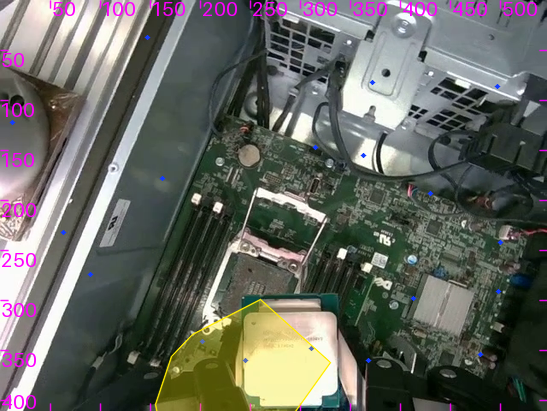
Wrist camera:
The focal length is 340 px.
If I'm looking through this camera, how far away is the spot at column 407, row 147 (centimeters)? 32.7 centimetres.
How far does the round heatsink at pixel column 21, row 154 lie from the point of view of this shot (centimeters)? 30.4 centimetres.
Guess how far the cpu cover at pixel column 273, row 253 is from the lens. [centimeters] 29.9 centimetres.
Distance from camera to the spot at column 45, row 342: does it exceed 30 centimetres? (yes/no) No.
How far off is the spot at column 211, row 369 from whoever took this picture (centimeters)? 10.7 centimetres.
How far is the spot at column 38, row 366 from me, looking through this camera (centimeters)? 15.8 centimetres.
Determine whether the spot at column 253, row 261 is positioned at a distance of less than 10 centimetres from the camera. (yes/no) No.
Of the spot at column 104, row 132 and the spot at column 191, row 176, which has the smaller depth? The spot at column 104, row 132.
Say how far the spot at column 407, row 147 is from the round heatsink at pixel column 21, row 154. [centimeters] 36.0 centimetres.
